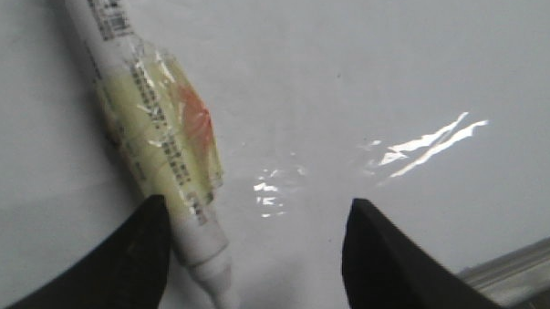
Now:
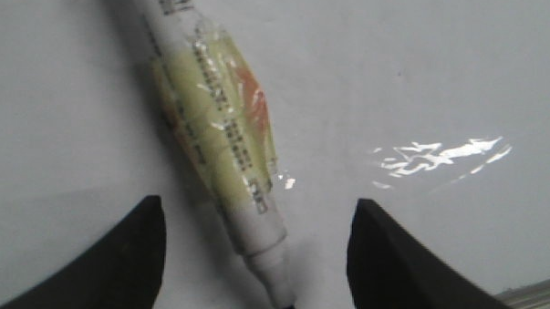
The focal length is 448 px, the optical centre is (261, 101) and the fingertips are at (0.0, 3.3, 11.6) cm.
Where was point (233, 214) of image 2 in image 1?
[174, 227]
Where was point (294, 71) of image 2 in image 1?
[236, 84]
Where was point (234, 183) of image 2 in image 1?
[173, 197]
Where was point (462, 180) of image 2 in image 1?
[410, 171]
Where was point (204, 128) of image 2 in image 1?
[143, 146]
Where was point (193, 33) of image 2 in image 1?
[132, 56]
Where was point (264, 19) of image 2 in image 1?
[202, 38]
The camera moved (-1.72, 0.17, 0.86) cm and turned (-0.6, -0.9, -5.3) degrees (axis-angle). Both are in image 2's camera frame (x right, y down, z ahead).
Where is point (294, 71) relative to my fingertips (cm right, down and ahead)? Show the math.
In image 1: (236, 84)
Lens distortion: small
With the camera's turn undone = (236, 84) rotated by (0.6, 0.9, 5.3) degrees = (245, 77)
Shift in x = 245 - 294 = -49 px
Pixels from centre = 245 - 261 = -16 px
Depth = (focal length · move right - pixels from centre · move ahead) / shift = (448 · (-1.72) - (-16) · 0.86) / (-49) = (-770.56 - (-13.76)) / (-49) = -756.8 / (-49) = 15.4 cm
Right of the camera = (x - centre x) · depth / focal length = (294 - 261) · 15.4 / 448 = 1.1 cm
Down from the camera = (y - centre y) · depth / focal length = (71 - 101) · 15.4 / 448 = -1.0 cm
From the fingertips = (right, down, depth) - fingertips = (1.1, -1.0, 15.4) - (0.0, 3.3, 11.6) = (1.1, -4.3, 3.8) cm
Would closing now pinch that exact spot? no
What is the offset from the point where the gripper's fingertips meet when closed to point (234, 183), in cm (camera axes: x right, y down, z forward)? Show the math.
In image 1: (173, 197)
Lens distortion: small
With the camera's turn undone = (173, 197) rotated by (0.6, 0.9, 5.3) degrees = (172, 184)
Shift in x = 172 - 234 = -62 px
Pixels from centre = 172 - 261 = -89 px
Depth = (focal length · move right - pixels from centre · move ahead) / shift = (448 · (-1.72) - (-89) · 0.86) / (-62) = (-770.56 - (-76.54)) / (-62) = -694.02 / (-62) = 11.2 cm
Right of the camera = (x - centre x) · depth / focal length = (234 - 261) · 11.2 / 448 = -0.7 cm
Down from the camera = (y - centre y) · depth / focal length = (183 - 101) · 11.2 / 448 = 2.0 cm
From the fingertips = (right, down, depth) - fingertips = (-0.7, 2.0, 11.2) - (0.0, 3.3, 11.6) = (-0.7, -1.3, -0.4) cm
Would closing now pinch that exact spot? maybe
